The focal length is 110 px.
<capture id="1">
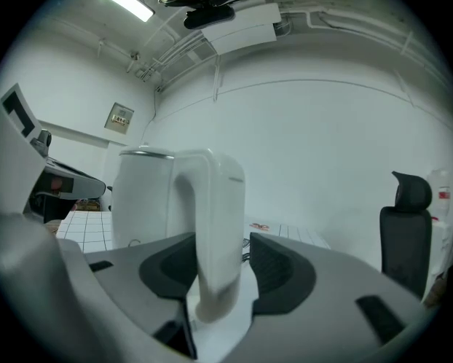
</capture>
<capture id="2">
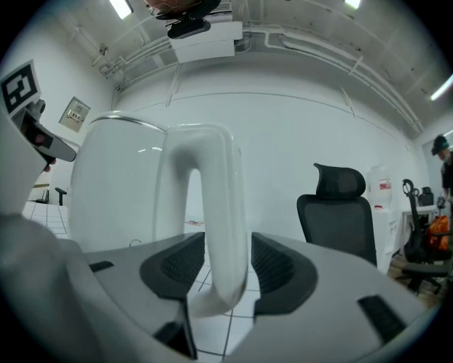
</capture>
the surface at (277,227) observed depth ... 75.1 cm
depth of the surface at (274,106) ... 91.2 cm
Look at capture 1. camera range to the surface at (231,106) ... 99.9 cm
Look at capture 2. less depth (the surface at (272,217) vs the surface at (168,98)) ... the surface at (272,217)
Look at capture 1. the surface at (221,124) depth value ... 103.0 cm
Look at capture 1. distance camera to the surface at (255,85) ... 89.2 cm
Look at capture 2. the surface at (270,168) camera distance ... 82.7 cm
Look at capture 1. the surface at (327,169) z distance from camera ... 59.5 cm
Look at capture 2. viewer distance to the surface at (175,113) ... 104.5 cm
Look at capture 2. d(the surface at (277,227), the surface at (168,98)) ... 183.6 cm
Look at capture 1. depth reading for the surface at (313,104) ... 64.4 cm
